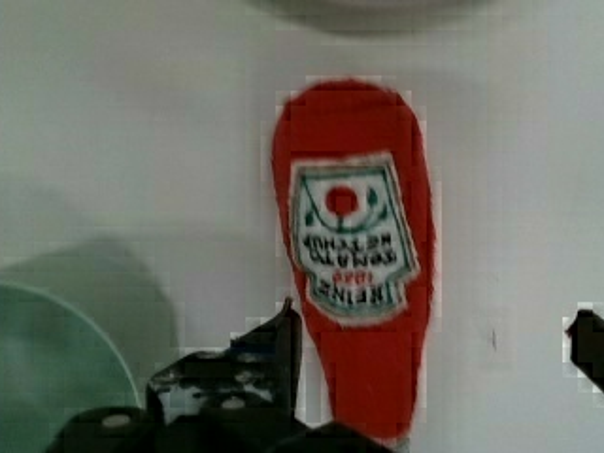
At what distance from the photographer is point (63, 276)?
0.29m

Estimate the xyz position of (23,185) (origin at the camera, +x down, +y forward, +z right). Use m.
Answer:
(-0.020, 0.288, -0.135)

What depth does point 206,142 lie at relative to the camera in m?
0.29

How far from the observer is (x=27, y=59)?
0.962 feet

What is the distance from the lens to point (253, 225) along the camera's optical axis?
28.8cm

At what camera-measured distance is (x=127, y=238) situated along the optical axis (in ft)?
0.94

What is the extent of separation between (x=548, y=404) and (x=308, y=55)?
7.85 inches

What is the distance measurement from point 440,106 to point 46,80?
194mm

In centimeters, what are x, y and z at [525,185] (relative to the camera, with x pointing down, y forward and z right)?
(-1.9, 27.4, 10.7)

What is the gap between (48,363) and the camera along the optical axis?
29.8cm

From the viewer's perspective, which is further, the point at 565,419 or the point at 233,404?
the point at 565,419

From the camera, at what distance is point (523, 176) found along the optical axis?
0.28 meters

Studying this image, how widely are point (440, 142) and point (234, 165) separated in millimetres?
101

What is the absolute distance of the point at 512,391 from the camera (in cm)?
26.8

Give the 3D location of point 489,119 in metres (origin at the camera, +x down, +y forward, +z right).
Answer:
(-0.051, 0.276, 0.090)

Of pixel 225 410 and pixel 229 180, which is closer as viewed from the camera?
pixel 225 410

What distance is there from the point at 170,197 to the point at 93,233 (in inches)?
1.61

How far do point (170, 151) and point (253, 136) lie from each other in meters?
0.04

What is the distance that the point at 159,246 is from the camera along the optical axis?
286 millimetres

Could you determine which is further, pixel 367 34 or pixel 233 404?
pixel 367 34

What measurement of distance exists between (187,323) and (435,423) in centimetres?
12.5
